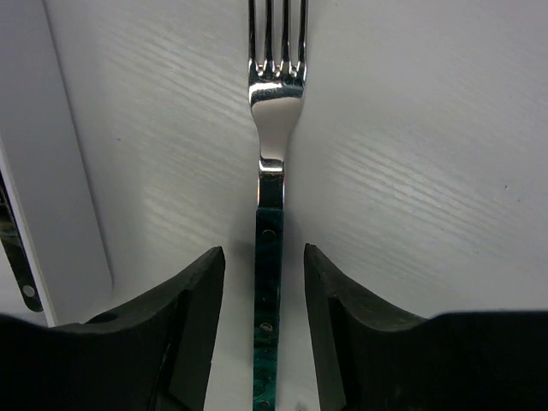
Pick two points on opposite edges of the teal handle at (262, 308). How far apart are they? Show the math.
Real span ~ 1.1 cm
Opposite edges: (254, 308), (278, 309)
Span in the image = sqrt((278 - 254)**2 + (309 - 308)**2) = 24 px
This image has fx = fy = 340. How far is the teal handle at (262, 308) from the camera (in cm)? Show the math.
Depth = focal length * real span / span in the image = 340 * 1.1 / 24 = 15.6 cm
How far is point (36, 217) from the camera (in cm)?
12.9
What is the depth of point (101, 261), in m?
0.163
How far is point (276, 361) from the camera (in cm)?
16.5
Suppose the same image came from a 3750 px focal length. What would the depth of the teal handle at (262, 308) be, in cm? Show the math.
Depth = focal length * real span / span in the image = 3750 * 1.1 / 24 = 171.9 cm
